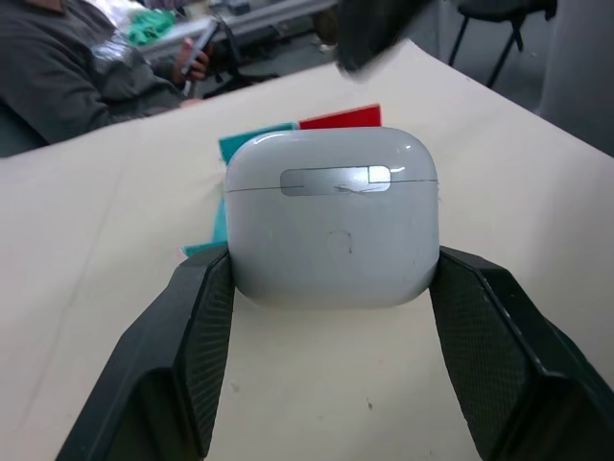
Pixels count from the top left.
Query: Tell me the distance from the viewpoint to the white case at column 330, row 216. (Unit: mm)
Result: Estimated at 88 millimetres.
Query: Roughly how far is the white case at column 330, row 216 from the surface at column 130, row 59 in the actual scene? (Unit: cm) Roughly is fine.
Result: Around 97 centimetres, point to point.
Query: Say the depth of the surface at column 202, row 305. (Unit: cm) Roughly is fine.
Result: Its depth is about 7 centimetres.
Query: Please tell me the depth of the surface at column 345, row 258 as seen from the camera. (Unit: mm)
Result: The surface at column 345, row 258 sits about 89 millimetres away.
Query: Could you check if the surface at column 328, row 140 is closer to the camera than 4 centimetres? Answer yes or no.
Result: no
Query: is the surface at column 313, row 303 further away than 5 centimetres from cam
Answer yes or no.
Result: yes
